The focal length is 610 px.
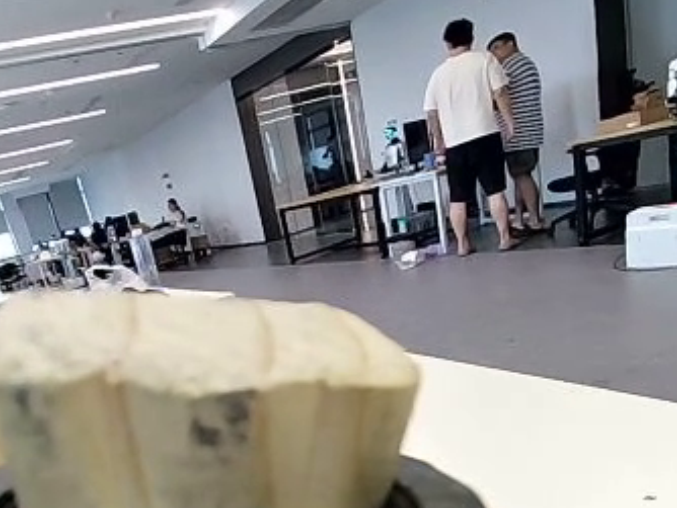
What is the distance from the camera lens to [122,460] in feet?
0.198

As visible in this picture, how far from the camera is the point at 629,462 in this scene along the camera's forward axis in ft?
1.476

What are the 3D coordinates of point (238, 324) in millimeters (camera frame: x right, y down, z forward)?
(-12, 8, 72)

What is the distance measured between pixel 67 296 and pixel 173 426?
21 mm

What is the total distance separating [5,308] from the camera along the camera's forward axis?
0.065 m

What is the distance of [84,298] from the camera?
0.069 meters

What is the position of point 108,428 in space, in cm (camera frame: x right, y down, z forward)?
(-2.4, 1.8, 5.9)

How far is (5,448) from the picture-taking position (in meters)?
0.059

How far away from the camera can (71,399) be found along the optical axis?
2.29 inches

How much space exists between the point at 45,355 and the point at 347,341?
0.034 m

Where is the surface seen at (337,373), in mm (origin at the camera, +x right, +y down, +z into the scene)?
(0, 13, 67)

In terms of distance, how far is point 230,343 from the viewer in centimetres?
6.8

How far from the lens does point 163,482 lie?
62 mm

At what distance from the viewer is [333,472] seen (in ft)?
0.224
